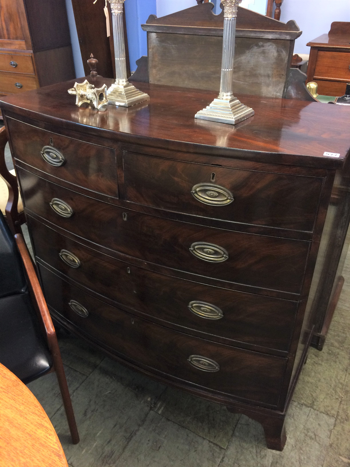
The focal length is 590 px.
distance from camera to the brass object on table at (89, 95)? Answer in m. Reply in plain English.
The camera is 1.76 m from the brass object on table at (89, 95).

How far is the wooden chair frame at (50, 334) to the stepped candlestick base at (225, 111)? Answer in m. Reply in plain English.
The distance is about 0.81 m.

Give me the longest visible dimension of the stepped candlestick base at (225, 111). Answer in m. Reply in plain English.
0.16 m, roughly.

